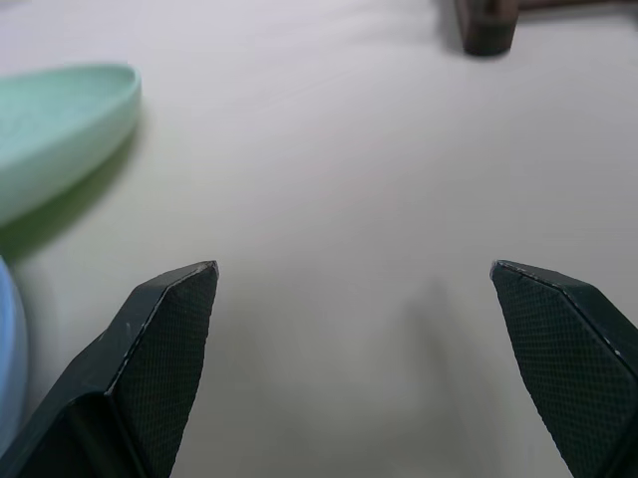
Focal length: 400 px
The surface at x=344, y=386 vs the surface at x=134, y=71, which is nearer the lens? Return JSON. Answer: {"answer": "surface at x=344, y=386"}
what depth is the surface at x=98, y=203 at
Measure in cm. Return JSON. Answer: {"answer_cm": 18.1}
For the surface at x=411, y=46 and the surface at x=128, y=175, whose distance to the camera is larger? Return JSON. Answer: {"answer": "surface at x=411, y=46"}
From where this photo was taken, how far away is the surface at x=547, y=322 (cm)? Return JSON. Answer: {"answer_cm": 7.7}
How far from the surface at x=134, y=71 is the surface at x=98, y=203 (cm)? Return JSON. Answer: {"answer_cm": 8.9}
